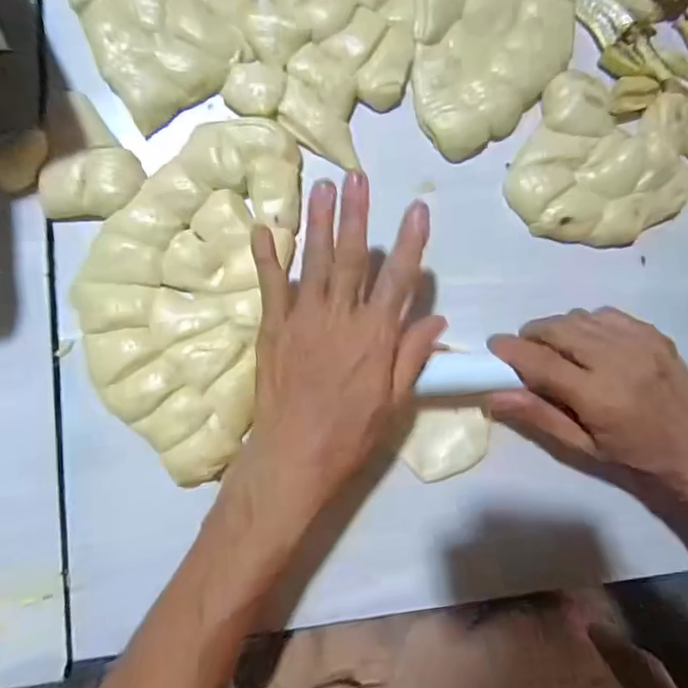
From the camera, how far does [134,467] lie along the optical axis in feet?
1.254

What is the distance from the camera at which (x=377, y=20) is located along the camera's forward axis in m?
0.345

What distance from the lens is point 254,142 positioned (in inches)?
13.10

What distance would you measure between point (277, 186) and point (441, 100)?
0.443 feet

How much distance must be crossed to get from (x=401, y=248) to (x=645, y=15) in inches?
11.22

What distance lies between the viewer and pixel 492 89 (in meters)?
0.350

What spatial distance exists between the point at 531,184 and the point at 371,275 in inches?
6.71

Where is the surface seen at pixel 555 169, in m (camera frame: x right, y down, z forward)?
(0.157, -0.131, 0.360)

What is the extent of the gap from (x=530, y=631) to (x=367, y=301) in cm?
24.6

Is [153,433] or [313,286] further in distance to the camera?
[153,433]

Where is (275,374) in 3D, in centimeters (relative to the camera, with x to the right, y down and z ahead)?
(-3.8, 1.6, 28.3)

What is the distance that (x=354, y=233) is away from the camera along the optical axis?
0.918ft

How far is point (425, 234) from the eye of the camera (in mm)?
280

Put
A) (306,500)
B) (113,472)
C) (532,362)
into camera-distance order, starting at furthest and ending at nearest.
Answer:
(113,472) → (532,362) → (306,500)

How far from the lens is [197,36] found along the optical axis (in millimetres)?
333

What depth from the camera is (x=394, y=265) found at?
0.915 feet

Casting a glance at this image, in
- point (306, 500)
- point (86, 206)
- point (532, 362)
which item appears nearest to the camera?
point (306, 500)

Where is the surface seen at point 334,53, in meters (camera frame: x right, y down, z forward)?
(-0.007, -0.208, 0.344)

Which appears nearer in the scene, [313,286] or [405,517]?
[313,286]

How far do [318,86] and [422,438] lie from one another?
0.856ft

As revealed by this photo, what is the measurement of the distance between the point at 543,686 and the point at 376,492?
0.473 feet

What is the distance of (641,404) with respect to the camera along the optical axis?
288mm

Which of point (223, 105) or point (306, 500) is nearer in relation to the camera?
point (306, 500)
